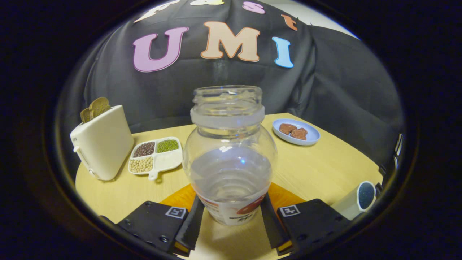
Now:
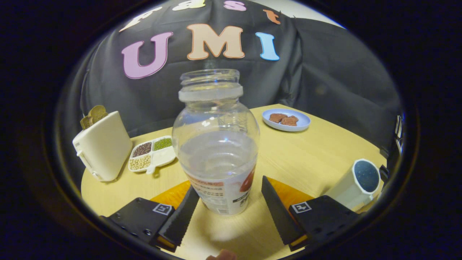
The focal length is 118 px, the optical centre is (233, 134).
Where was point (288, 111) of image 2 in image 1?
[298, 122]
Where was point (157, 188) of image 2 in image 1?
[159, 194]
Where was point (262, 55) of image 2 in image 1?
[276, 60]
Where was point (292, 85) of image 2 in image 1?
[302, 94]
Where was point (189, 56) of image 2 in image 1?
[202, 54]
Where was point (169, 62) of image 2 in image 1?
[181, 58]
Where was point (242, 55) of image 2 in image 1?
[256, 58]
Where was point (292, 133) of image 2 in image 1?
[300, 147]
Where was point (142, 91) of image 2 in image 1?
[149, 86]
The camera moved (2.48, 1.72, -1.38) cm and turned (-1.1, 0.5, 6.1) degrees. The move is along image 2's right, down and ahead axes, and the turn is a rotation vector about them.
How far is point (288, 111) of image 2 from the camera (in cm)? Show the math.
Same point in image 1: (298, 122)
Lens distortion: too large to triangulate
Estimated depth ≈ 49.4 cm
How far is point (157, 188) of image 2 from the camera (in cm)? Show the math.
Same point in image 1: (159, 194)
Lens distortion: too large to triangulate
Estimated depth ≈ 17.5 cm
